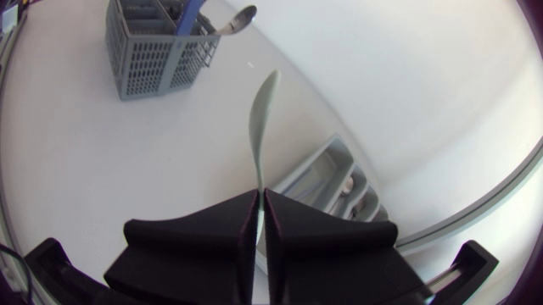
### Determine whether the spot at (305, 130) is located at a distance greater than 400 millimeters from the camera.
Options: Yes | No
Yes

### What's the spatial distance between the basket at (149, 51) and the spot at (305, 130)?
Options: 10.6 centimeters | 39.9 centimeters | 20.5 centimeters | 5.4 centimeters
39.9 centimeters

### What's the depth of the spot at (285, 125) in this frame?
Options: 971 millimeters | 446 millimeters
446 millimeters

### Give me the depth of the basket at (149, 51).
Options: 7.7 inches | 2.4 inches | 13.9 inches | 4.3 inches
7.7 inches

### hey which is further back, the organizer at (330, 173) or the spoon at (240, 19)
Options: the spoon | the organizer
the organizer

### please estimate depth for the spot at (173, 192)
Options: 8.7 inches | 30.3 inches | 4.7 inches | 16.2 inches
8.7 inches

